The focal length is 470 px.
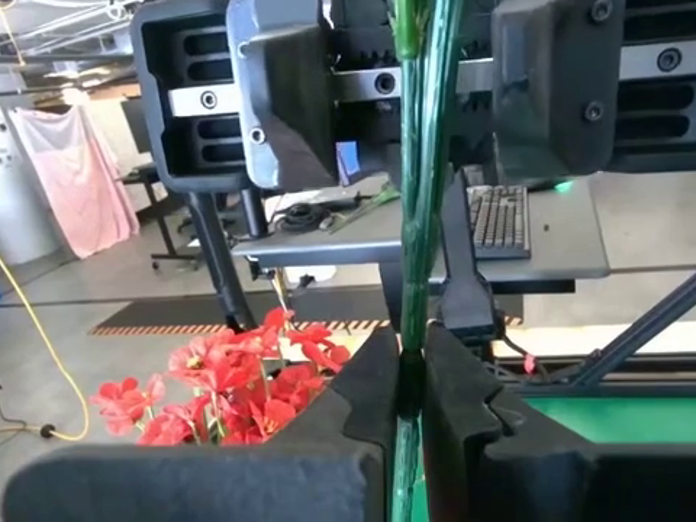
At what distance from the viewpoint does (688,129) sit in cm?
13.8

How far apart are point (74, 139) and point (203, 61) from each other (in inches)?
239.76

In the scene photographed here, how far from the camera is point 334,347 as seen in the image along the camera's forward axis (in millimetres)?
310

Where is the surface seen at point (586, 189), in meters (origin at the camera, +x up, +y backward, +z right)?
(0.191, -1.231, 0.635)

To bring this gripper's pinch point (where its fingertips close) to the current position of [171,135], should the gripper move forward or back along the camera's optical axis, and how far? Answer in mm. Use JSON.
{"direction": "forward", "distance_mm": 59}

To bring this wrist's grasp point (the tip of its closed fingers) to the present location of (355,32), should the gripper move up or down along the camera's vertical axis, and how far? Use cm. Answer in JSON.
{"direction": "up", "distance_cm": 9.3}

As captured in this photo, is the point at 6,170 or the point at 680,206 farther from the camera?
the point at 6,170

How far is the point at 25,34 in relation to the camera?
4.829 meters

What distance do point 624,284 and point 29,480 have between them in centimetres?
293.0

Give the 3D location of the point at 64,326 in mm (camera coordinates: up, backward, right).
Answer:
(-519, -3707, -2226)

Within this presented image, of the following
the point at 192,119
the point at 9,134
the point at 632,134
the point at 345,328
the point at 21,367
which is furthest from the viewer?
the point at 9,134

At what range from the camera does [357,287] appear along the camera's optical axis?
3.230m

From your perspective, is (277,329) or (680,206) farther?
(680,206)

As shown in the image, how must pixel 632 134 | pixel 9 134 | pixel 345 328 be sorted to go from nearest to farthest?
pixel 632 134 → pixel 345 328 → pixel 9 134

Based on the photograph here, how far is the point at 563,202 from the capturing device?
116.9 centimetres

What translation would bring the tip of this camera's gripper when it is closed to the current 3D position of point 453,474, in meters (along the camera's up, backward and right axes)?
(-0.011, 0.043, 0.003)

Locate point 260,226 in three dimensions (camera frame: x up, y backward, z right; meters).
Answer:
(0.082, -1.145, -0.212)

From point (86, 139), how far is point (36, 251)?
1.405 meters

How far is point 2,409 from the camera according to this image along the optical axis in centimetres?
270.7

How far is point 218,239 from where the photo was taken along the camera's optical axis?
99.71 inches

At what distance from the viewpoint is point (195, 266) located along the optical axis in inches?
174.12

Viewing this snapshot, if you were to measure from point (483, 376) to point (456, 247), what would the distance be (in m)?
0.517

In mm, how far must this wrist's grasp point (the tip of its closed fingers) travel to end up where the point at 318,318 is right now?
2857

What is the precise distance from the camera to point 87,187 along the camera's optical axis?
5399 millimetres

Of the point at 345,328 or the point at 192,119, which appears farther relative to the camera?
the point at 345,328

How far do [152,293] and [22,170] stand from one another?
104.96 inches

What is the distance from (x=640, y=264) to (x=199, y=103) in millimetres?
3080
